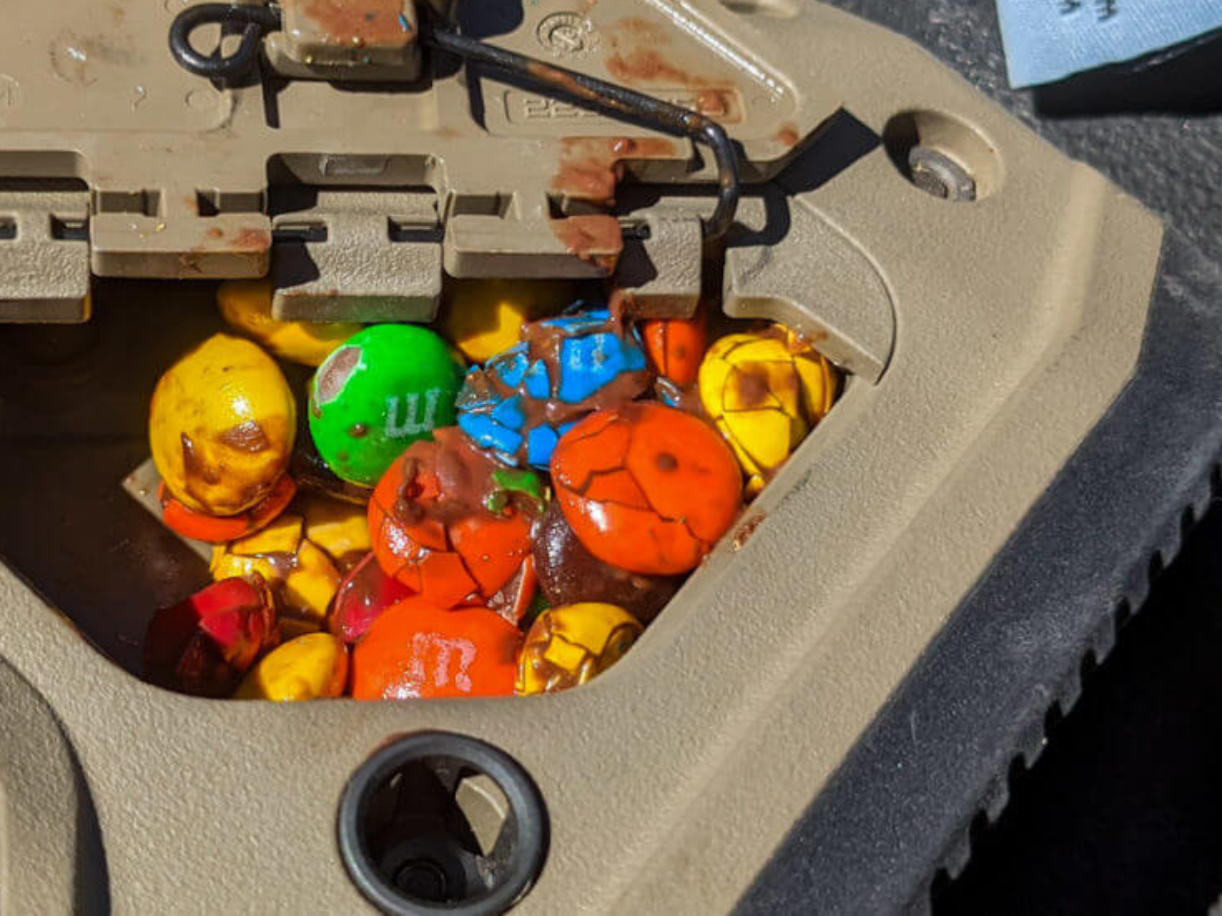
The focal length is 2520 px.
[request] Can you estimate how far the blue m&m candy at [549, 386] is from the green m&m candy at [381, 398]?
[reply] 1.2 centimeters
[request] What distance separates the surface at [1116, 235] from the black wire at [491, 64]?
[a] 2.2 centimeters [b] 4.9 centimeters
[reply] [b]
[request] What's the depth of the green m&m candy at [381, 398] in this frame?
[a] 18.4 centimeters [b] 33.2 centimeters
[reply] [a]
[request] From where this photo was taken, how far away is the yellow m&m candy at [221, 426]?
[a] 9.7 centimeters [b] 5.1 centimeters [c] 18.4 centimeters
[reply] [c]
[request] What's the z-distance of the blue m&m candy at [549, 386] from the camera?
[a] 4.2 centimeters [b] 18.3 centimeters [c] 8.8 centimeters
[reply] [b]
